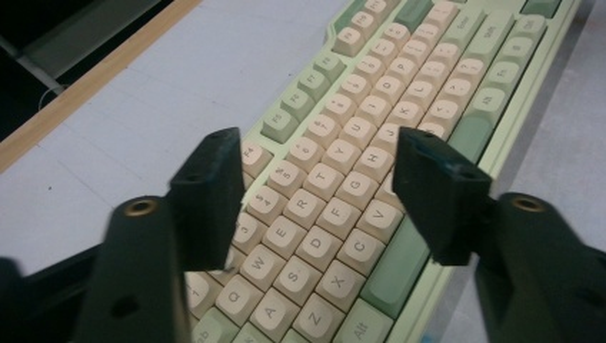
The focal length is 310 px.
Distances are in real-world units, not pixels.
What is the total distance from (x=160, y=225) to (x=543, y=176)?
0.645 ft

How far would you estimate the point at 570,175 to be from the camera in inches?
6.69

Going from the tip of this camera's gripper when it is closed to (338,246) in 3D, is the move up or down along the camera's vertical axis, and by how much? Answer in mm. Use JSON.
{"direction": "down", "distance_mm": 41}

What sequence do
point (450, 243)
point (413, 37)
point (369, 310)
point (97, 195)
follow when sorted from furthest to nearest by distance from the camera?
1. point (97, 195)
2. point (413, 37)
3. point (369, 310)
4. point (450, 243)

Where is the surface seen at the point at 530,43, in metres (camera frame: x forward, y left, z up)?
(0.190, -0.141, 0.079)

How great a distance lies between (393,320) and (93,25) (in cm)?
170.3

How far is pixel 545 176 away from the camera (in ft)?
0.566

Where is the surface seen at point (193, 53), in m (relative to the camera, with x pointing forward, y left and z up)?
(0.332, 0.118, 0.127)

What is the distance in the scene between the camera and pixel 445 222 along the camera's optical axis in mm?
82

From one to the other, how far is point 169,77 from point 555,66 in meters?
0.330

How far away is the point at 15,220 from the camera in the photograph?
0.258 meters

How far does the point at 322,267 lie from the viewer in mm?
148

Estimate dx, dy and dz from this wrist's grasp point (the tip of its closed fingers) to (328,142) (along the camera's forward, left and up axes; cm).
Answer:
(7.7, -1.0, 1.3)

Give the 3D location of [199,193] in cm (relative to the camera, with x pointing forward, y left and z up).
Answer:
(7.7, 2.6, -0.5)

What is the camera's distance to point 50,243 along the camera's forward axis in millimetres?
235

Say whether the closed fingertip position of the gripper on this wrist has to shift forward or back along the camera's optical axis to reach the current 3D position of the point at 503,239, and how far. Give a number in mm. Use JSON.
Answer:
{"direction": "back", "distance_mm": 39}

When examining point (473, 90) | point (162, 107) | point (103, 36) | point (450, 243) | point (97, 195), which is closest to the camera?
point (450, 243)

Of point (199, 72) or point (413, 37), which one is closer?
point (413, 37)

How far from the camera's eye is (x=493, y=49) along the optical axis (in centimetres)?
19.5

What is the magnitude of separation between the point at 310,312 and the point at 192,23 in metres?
0.360

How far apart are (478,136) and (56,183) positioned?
331mm

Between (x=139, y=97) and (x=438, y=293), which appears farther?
(x=139, y=97)

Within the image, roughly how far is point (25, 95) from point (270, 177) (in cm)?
161.5

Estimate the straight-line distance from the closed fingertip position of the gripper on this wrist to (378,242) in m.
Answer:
0.063

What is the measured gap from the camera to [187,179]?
7.9 cm

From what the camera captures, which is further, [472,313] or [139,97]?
[139,97]

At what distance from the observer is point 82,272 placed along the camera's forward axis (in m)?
0.066
